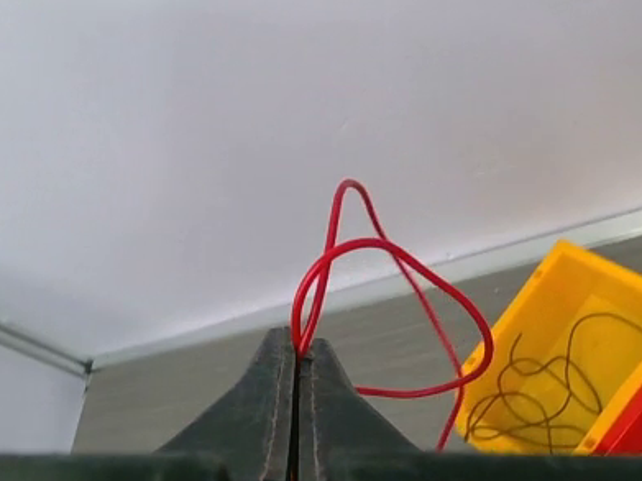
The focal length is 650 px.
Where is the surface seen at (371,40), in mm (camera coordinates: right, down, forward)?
(36, -143, 469)

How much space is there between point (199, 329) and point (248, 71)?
473 millimetres

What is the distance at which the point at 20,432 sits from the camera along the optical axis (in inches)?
36.62

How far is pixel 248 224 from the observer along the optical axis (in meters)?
0.672

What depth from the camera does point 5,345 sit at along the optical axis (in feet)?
3.092

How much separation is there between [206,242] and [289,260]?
0.095 meters

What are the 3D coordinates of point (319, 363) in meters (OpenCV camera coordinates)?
(0.000, 0.023, 0.121)

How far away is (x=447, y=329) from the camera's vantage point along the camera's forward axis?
643mm

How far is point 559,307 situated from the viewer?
539 mm

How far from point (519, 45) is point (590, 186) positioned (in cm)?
17.7

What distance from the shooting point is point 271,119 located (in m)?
0.542

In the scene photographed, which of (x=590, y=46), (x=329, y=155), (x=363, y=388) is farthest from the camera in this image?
(x=363, y=388)

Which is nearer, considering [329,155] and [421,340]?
[329,155]

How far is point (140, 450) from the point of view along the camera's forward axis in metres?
0.832

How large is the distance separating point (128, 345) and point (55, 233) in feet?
0.969

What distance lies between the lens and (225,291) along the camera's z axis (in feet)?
2.628

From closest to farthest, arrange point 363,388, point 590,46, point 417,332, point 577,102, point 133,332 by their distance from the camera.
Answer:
point 590,46 < point 577,102 < point 363,388 < point 417,332 < point 133,332

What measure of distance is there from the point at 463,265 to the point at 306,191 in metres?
0.188

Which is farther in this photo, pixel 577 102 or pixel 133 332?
pixel 133 332

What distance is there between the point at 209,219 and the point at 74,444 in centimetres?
48.0

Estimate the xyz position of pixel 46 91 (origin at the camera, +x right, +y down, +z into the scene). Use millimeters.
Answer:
(-230, -125, 538)

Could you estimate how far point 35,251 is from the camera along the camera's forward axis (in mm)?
762

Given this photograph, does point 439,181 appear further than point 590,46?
Yes
